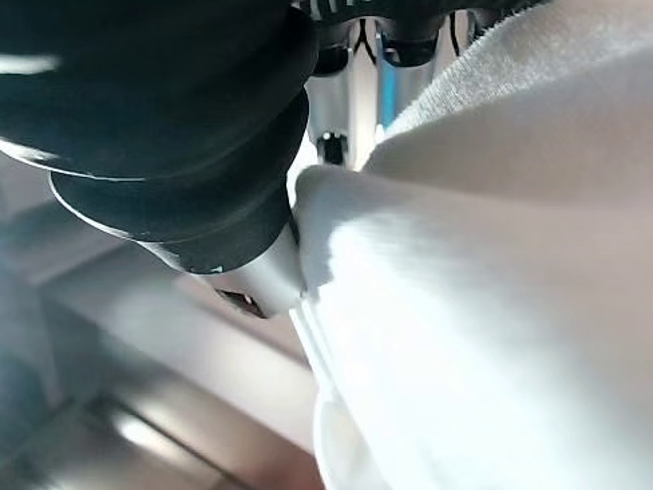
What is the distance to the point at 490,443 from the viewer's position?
91 millimetres

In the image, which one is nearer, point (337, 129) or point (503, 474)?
point (503, 474)

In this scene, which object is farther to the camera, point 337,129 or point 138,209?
point 337,129

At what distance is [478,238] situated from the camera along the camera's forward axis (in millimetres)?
90

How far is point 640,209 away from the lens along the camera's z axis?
8.2 cm

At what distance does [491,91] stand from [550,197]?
2.9cm

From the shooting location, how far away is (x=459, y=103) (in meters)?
0.10

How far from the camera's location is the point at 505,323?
0.307 feet

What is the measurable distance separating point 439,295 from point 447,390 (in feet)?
0.07

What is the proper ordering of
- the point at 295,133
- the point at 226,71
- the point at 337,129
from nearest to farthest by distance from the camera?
the point at 226,71 < the point at 295,133 < the point at 337,129

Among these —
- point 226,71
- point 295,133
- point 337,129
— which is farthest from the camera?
point 337,129

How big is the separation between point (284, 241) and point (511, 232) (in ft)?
0.16

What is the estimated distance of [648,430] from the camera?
0.238 ft

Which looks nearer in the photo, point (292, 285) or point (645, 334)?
point (645, 334)

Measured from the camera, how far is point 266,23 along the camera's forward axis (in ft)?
0.21

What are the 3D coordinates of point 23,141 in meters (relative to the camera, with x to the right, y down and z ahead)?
(-0.050, -0.017, 0.071)

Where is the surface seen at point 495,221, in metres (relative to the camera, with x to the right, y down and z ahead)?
(0.036, -0.005, 0.090)

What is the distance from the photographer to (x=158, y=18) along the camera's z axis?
0.06 metres

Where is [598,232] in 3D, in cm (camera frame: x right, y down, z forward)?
(5.3, -0.2, 8.1)

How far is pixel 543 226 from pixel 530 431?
44 millimetres

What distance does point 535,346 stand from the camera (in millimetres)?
89
